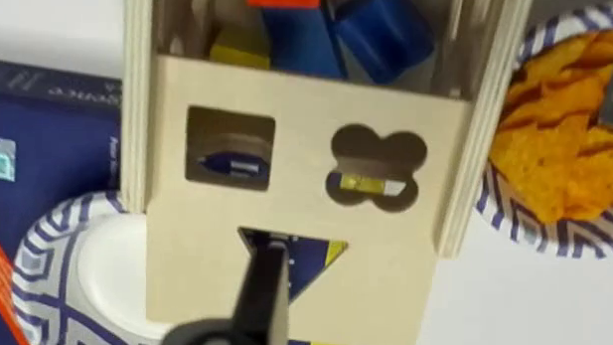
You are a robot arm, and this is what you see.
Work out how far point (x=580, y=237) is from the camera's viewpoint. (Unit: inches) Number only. 16.6
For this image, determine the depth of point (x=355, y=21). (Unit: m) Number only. 0.356
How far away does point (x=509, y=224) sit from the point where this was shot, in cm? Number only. 41.4
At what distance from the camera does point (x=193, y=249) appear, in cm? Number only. 32.4
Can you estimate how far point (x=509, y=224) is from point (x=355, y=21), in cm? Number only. 15.1
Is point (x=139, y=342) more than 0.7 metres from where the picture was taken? no
